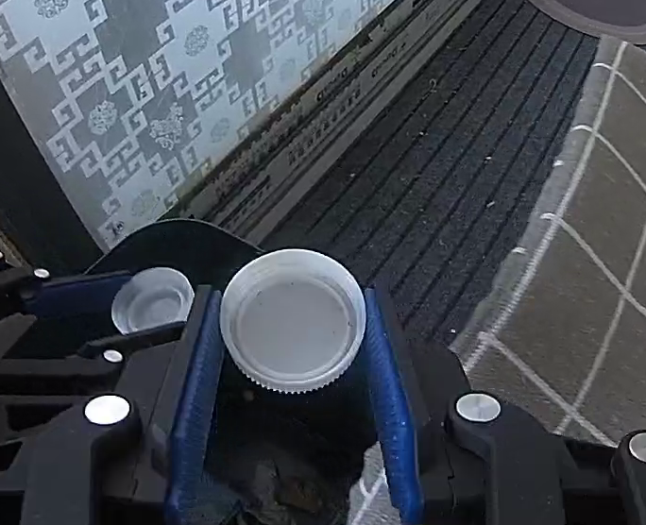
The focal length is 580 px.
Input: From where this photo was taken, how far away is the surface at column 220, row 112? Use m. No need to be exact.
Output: 0.56
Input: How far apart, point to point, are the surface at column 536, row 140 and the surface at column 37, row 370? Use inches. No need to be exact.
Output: 29
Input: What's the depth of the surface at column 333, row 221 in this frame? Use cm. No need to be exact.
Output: 73
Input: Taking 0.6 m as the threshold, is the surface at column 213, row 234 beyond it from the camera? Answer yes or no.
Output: no
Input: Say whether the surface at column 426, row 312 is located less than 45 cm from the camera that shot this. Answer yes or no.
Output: no
